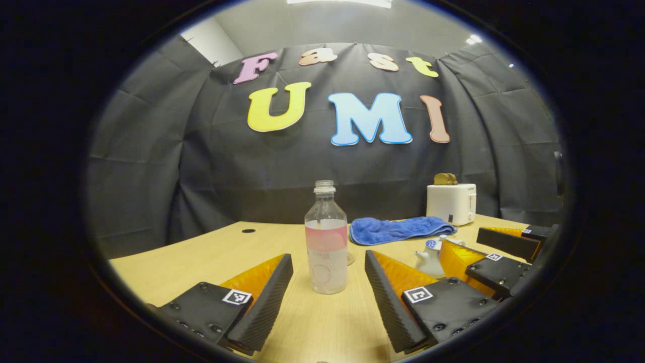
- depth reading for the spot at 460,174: 671 millimetres
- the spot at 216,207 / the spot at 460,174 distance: 1349 millimetres
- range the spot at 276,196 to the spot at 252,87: 710 millimetres
